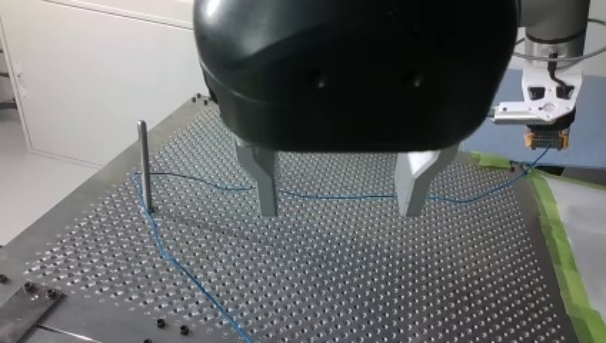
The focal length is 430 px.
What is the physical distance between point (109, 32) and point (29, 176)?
72.6cm

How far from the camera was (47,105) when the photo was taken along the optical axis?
1.806 m

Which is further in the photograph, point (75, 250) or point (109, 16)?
point (109, 16)

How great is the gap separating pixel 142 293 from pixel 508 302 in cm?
51.1

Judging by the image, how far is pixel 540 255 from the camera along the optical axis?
742mm

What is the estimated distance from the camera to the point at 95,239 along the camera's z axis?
0.626 m

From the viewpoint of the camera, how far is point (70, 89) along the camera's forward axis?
1733 mm

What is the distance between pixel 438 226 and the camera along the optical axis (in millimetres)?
771

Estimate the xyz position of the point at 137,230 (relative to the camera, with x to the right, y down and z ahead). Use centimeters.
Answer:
(-25.5, 6.9, 65.4)

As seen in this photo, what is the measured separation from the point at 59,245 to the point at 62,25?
4.313ft

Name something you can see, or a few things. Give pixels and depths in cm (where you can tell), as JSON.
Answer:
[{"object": "upright post", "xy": [145, 167], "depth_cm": 64.9}, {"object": "thin blue cable", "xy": [336, 197]}]

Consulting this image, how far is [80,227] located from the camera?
0.642 m

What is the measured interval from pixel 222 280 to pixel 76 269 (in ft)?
0.624

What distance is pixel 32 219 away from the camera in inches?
63.27

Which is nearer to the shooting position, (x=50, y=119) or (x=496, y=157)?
(x=496, y=157)

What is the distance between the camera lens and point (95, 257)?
596 millimetres

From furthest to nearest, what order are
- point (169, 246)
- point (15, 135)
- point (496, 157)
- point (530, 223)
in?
1. point (15, 135)
2. point (496, 157)
3. point (530, 223)
4. point (169, 246)

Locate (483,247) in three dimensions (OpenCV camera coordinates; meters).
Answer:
(0.297, 0.106, 0.735)
